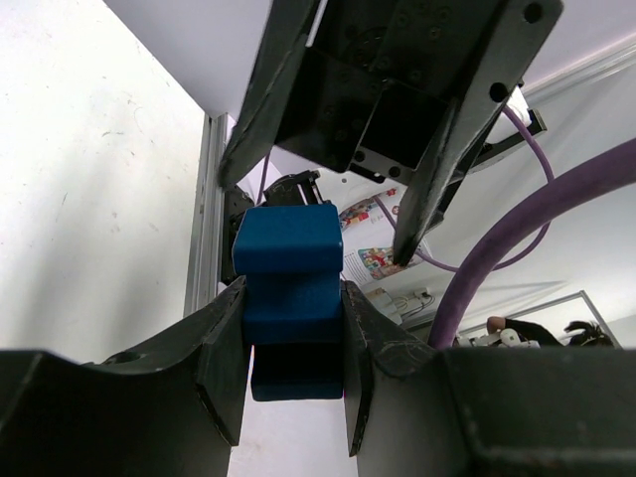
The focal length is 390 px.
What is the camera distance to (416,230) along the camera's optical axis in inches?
5.22

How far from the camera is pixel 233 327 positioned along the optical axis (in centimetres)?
10.1

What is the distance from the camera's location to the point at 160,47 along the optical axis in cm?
64.0

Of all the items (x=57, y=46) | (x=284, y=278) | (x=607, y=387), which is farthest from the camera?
(x=57, y=46)

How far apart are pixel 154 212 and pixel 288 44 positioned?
34.7 cm

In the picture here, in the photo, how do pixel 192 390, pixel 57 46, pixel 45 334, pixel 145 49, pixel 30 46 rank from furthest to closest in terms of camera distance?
pixel 145 49 > pixel 57 46 > pixel 30 46 > pixel 45 334 > pixel 192 390

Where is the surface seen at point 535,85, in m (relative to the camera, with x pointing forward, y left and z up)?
(0.745, -0.433, 0.302)

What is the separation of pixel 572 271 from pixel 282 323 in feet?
7.969

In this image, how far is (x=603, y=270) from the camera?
2.124 m

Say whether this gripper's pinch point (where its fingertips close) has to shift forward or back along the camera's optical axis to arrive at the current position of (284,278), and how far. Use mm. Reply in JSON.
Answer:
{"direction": "back", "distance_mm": 31}

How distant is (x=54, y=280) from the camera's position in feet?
0.998

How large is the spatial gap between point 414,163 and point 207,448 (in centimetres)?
16.3

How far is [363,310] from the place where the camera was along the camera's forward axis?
0.105 m

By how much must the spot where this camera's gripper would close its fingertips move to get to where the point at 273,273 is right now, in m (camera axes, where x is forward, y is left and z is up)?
(-0.031, 0.006, 0.007)

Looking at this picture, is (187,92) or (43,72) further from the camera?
(187,92)

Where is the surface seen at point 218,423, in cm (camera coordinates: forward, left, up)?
(8.7, 2.1, -4.1)

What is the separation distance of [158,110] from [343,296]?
0.513 meters

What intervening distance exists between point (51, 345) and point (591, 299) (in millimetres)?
2874

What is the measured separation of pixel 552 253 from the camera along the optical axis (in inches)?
74.68

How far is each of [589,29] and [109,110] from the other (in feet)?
2.556

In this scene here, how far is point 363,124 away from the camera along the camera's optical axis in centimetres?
18.7

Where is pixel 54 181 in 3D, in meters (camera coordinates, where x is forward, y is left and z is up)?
(0.341, 0.226, 0.054)

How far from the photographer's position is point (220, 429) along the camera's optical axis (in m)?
0.089

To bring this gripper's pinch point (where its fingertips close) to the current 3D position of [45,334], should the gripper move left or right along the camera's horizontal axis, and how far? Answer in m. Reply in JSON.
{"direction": "left", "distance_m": 0.188}

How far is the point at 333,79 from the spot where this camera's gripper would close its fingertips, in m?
0.100

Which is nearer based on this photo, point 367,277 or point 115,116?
point 115,116

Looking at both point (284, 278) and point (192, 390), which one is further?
point (284, 278)
